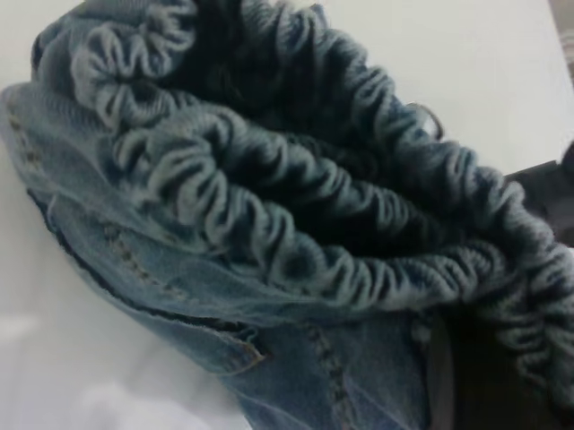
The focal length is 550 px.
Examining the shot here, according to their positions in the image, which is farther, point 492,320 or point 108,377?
point 108,377

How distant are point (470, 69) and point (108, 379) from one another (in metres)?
0.483

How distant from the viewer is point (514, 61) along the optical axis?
2.138 ft

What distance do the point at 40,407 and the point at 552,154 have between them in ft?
1.977

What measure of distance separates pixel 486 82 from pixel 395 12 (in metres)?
0.142

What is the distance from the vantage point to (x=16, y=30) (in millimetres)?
295

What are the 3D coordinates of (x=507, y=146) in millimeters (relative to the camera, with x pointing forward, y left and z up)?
(607, -235, 83)

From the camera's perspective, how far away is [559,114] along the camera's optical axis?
690 millimetres

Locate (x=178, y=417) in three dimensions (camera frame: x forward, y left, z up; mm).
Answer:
(314, 65, -111)

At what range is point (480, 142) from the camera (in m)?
0.579

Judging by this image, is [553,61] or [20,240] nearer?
[20,240]

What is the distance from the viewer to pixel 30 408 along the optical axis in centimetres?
27.3

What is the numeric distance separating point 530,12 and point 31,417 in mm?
706

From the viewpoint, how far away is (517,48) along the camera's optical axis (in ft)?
2.177

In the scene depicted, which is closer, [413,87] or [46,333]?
[46,333]

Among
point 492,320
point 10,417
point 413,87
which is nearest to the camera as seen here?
point 492,320

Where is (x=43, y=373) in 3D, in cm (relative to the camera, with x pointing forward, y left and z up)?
(27.9, 12.5, -7.6)

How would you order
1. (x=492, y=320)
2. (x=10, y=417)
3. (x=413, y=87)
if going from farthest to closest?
(x=413, y=87) > (x=10, y=417) > (x=492, y=320)

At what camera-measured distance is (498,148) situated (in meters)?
0.596

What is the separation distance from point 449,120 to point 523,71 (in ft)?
0.577

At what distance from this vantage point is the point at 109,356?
298mm

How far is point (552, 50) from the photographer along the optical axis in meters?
0.717

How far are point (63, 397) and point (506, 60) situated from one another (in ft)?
1.906
